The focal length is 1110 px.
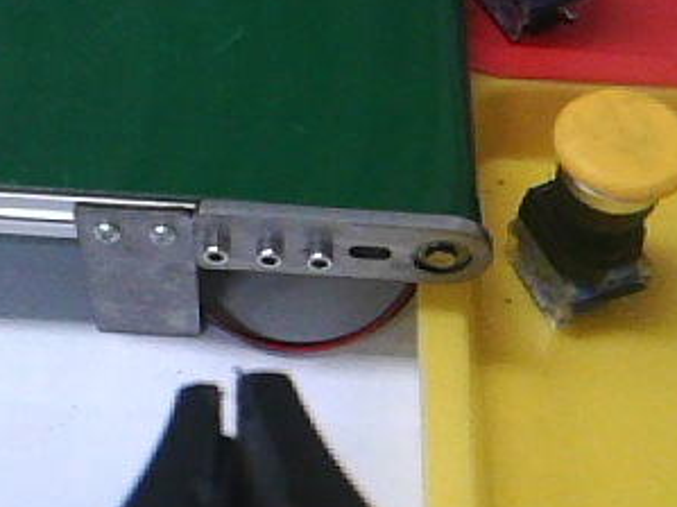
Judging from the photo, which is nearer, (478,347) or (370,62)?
(370,62)

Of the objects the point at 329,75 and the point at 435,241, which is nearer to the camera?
the point at 435,241

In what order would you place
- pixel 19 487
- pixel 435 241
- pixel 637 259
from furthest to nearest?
pixel 637 259 → pixel 19 487 → pixel 435 241

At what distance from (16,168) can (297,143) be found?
0.079 meters

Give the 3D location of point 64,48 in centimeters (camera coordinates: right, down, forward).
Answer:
(-8.2, -6.1, 32.5)

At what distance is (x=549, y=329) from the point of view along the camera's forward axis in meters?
0.369

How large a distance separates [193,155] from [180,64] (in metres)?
0.034

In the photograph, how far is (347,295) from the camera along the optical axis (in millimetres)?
368

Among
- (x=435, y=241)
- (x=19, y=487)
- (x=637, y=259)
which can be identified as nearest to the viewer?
(x=435, y=241)

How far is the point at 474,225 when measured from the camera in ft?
1.004

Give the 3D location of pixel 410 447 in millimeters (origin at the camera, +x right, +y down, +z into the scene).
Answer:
(21, 58, 345)

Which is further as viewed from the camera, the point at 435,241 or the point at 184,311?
the point at 184,311

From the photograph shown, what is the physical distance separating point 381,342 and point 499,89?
9.8cm

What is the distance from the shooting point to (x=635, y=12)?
0.446m

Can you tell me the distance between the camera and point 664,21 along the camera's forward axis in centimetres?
44.4

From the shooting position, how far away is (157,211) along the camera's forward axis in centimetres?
30.0

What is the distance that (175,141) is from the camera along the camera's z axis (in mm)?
310

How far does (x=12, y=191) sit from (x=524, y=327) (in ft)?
0.554

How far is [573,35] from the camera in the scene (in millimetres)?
437

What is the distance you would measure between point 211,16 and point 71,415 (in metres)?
0.130

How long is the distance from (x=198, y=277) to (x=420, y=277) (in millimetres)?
64

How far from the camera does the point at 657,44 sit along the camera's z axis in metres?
0.437

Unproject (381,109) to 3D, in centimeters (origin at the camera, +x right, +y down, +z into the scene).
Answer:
(1.3, -4.2, 32.3)
